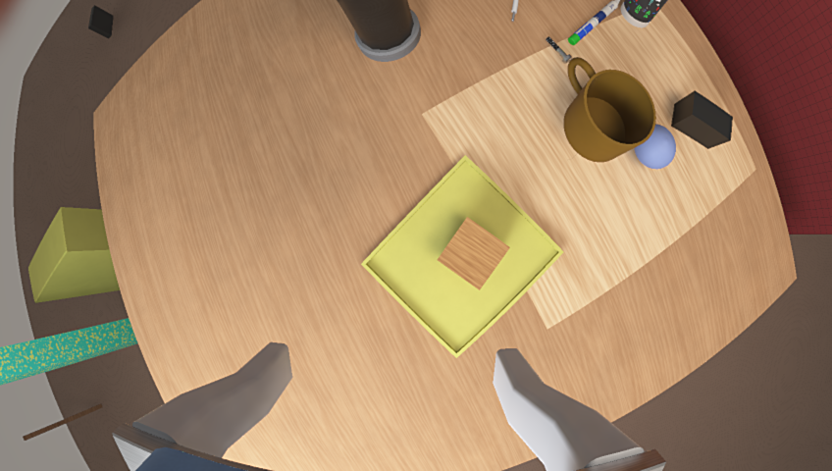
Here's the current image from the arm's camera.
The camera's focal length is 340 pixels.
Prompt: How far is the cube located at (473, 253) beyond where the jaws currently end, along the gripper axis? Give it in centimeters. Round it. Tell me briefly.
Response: I'd say 23 cm.

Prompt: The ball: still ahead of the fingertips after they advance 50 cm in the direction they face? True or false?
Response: false

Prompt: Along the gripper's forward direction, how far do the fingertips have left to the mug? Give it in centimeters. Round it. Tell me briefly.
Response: 28 cm.

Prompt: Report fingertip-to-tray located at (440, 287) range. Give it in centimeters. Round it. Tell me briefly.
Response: Estimated at 29 cm.

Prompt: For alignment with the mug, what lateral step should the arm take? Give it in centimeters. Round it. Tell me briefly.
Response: Something like 26 cm right.

